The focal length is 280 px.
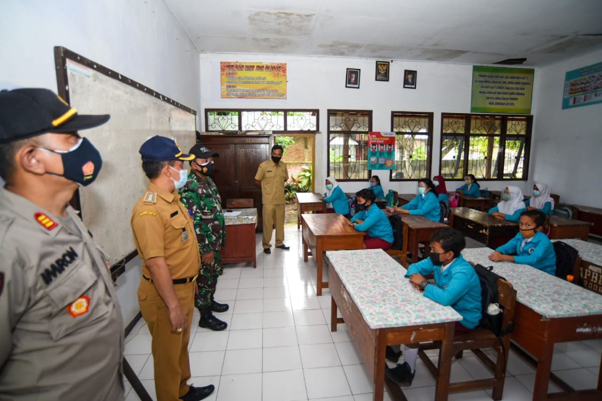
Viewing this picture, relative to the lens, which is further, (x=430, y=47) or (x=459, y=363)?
(x=430, y=47)

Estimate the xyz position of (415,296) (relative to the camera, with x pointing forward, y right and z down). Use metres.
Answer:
(1.74, 0.71, 0.59)

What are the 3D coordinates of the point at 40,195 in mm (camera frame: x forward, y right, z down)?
(818, -754, -14)

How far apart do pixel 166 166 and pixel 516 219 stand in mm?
4427

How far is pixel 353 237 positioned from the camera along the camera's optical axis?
3.22 metres

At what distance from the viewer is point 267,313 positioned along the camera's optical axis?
2.96m

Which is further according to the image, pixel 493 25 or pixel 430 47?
pixel 430 47

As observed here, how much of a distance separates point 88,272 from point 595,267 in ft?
11.1

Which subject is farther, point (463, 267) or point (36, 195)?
point (463, 267)

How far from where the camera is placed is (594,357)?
91.6 inches

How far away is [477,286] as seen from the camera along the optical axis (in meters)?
1.80

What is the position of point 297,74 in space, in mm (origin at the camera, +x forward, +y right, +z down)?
(6145, -82, -2737)

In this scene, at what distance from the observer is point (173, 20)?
165 inches

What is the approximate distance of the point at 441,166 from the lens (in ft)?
22.7

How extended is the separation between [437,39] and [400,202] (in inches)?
131

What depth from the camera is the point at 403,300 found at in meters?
1.70

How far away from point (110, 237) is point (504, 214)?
4726 millimetres

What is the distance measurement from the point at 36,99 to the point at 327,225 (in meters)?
3.03

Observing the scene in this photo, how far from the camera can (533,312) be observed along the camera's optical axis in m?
1.70

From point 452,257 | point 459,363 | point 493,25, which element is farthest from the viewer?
point 493,25

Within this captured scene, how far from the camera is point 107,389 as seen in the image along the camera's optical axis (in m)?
0.93

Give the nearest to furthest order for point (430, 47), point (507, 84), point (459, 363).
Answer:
point (459, 363) → point (430, 47) → point (507, 84)

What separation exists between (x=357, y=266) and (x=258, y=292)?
5.38 ft
